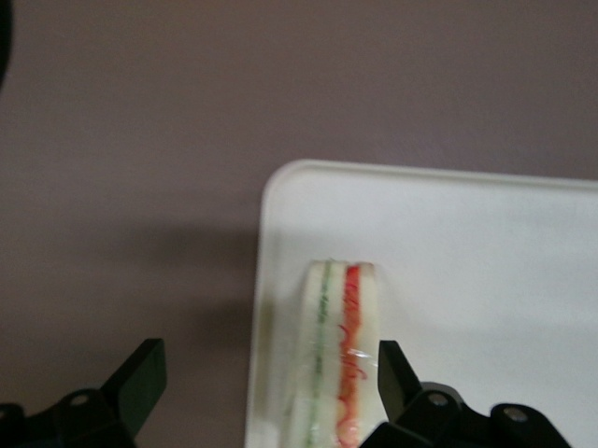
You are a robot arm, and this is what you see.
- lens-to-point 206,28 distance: 0.28 metres
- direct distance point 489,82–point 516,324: 0.18 metres
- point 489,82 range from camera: 0.27 metres
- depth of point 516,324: 0.27 metres
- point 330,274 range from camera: 0.27 metres
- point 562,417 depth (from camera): 0.28 metres
